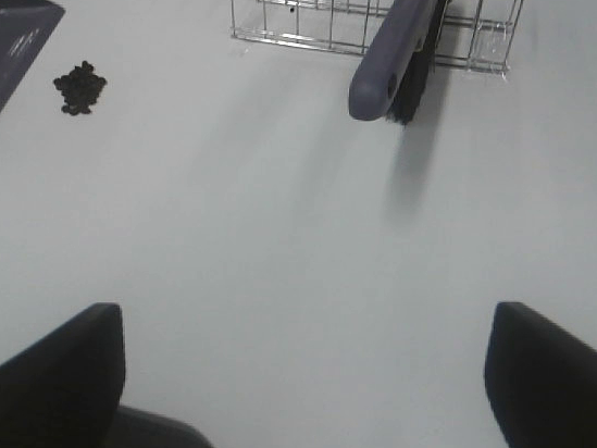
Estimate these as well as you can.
Give me the range from the camera to the spot at 69,74. It's roughly 22.0 inches from the lens.
What distance is the spot at 65,259 from the camera at? I'd estimate 16.7 inches.
What depth does the camera see the spot at 446,365 at? Roughly 14.5 inches from the viewpoint.
In terms of distance from the camera, does the spot at 99,337 exceed the spot at 235,291? Answer yes or no. no
Distance of the spot at 69,74 relative to the spot at 235,291? I'd say 12.5 inches.
I'm trying to tell which is farther from the camera, the spot at 306,268 or the spot at 19,424. The spot at 306,268, I'd say.
Let me check the distance from the spot at 446,365 to the spot at 306,268. About 4.8 inches apart.
